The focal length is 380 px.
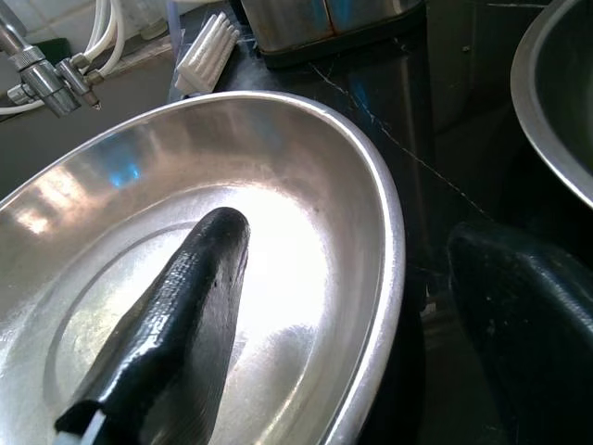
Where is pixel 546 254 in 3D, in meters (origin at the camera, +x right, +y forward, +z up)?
(0.045, 0.067, -0.007)

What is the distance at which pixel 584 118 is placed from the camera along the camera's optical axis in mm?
115

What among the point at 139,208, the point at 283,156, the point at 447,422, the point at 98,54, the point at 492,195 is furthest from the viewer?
the point at 98,54

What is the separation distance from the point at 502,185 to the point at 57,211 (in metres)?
0.198

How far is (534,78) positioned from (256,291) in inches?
4.47

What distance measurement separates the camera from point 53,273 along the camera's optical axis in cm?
18.1

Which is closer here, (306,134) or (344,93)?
(306,134)

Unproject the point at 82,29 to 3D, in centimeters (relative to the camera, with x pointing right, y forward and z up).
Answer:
(-25.1, 43.1, 21.8)

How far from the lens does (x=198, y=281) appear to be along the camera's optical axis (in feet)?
0.217

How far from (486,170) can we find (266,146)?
0.088m

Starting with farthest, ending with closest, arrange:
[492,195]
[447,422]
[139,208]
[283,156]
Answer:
[139,208], [283,156], [492,195], [447,422]

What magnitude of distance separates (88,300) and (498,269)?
0.164 m

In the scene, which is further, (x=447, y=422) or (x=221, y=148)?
(x=221, y=148)

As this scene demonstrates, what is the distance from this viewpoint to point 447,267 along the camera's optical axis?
0.378 ft

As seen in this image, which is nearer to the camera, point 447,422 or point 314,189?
point 447,422

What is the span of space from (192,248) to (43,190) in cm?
15.1

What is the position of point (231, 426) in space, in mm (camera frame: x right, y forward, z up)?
(-19, 106, -60)

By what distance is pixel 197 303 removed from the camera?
0.206 ft

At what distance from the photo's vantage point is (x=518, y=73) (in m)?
0.117

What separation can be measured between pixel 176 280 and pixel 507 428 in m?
0.079

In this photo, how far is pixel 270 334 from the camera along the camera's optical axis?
0.122 metres

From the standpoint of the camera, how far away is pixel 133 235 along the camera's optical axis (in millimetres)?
184

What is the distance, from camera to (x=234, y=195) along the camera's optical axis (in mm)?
174
